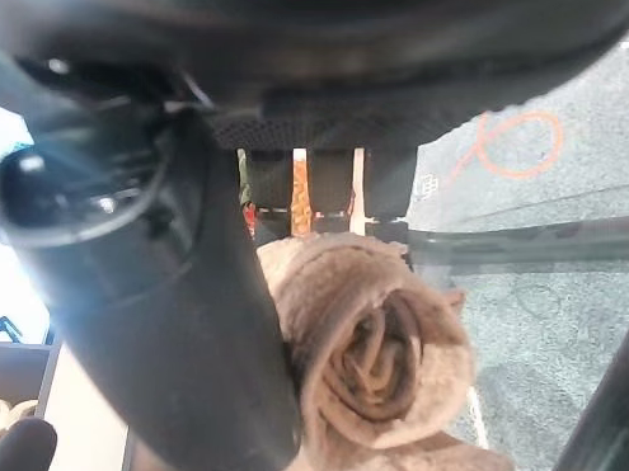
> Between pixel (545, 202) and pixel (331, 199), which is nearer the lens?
Pixel (331, 199)
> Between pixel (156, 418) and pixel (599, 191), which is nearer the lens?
Pixel (156, 418)
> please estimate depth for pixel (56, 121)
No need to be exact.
Approx. 49 mm
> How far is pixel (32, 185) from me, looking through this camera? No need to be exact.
Approx. 48 mm
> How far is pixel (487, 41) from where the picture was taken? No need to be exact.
Approx. 51 mm
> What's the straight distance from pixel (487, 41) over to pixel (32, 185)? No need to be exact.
Approx. 62 mm
